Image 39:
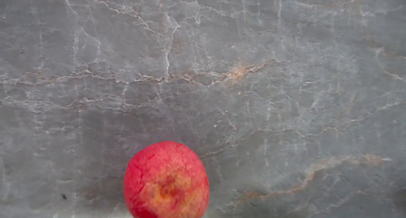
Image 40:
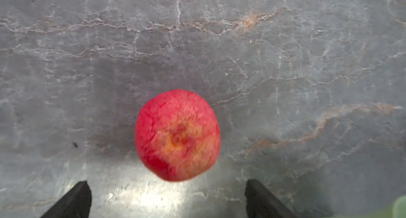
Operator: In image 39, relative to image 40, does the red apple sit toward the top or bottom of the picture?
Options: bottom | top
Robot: bottom
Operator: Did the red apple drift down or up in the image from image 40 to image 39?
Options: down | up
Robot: down
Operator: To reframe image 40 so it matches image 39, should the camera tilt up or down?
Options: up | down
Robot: up
